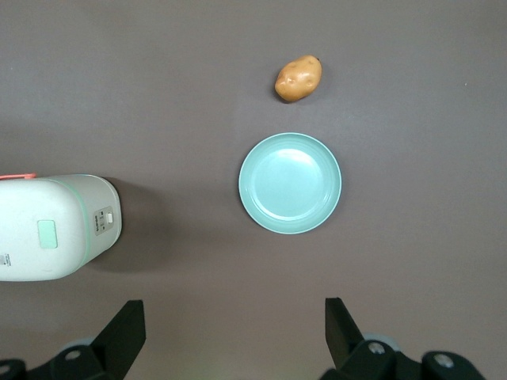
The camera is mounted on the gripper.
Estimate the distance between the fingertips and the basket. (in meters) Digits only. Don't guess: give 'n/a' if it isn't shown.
n/a
